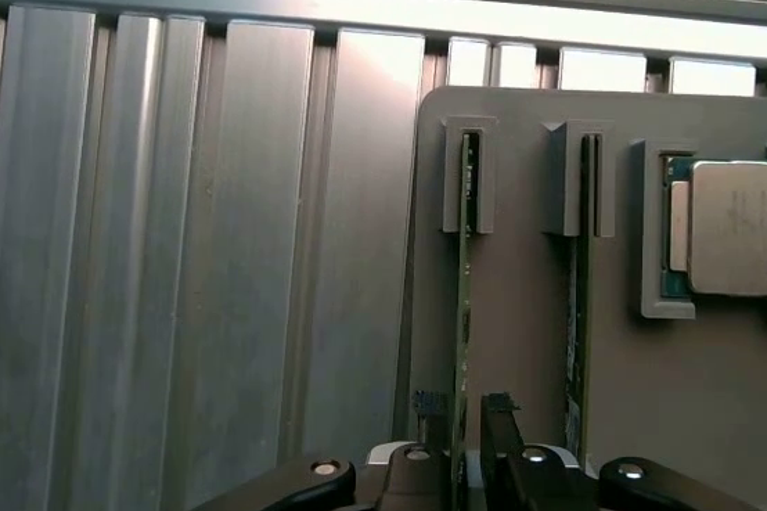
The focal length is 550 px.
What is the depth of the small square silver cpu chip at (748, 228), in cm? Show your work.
True size ≈ 4.2 cm
Opposite edges: (747, 296), (750, 163)
Size in the image = √((750 - 747)² + (296 - 163)²) = 133 px
Distance = focal length × true size / size in the image = 550 × 4.2 / 133 = 17.4 cm
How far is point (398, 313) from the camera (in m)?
0.191
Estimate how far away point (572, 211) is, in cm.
16.3
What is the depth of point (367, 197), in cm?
19.3
